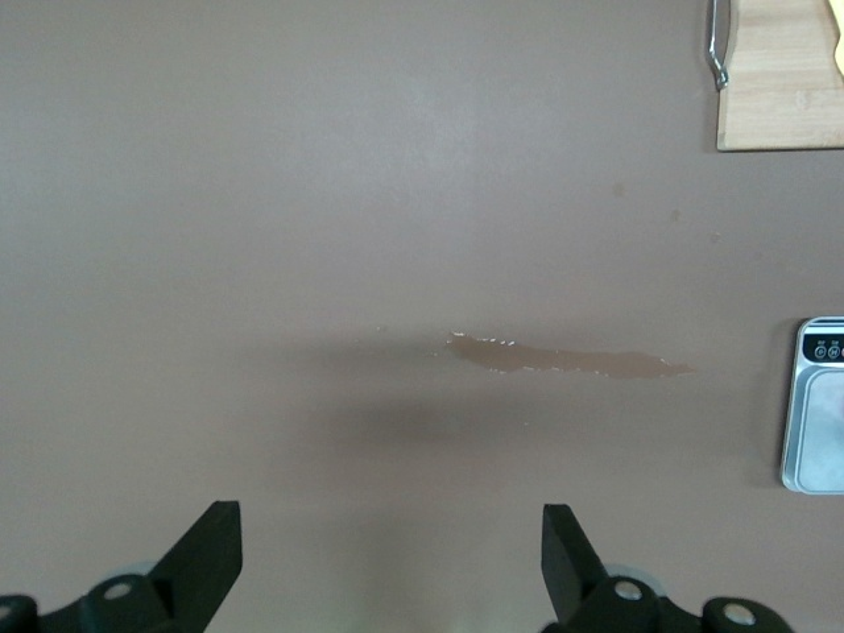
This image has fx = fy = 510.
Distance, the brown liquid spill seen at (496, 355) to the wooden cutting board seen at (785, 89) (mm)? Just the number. 399
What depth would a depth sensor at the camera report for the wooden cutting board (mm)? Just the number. 512
